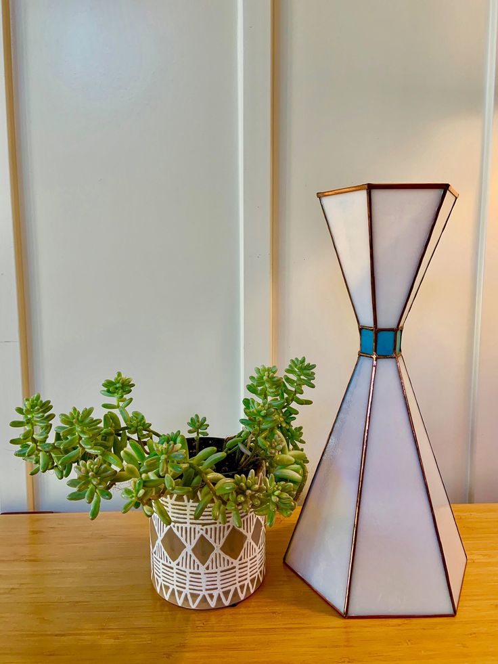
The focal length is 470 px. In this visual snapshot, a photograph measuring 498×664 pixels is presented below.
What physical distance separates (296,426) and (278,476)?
0.84 ft

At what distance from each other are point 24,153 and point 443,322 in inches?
28.0

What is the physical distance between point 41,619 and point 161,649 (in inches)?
5.6

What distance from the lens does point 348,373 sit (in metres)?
0.76

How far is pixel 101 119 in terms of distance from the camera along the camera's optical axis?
2.37 ft

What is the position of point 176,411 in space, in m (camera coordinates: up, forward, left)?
(-0.13, 0.77, 0.12)

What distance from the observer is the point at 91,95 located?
28.3 inches

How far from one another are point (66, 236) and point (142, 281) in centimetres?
14

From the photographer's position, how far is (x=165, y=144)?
0.72 metres

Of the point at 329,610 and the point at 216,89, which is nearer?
the point at 329,610

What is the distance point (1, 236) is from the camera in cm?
73

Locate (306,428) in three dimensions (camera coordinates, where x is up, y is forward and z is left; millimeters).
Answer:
(-158, 771, -94)

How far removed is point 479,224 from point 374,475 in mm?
461

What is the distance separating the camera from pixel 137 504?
442 mm

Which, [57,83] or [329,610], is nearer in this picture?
[329,610]

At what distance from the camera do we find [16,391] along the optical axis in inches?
29.6

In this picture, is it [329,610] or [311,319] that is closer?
[329,610]

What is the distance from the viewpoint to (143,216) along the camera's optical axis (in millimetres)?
734

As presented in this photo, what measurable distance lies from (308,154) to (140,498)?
21.8 inches

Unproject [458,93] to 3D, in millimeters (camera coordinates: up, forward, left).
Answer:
(364, 719, -320)

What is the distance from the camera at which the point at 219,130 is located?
722mm
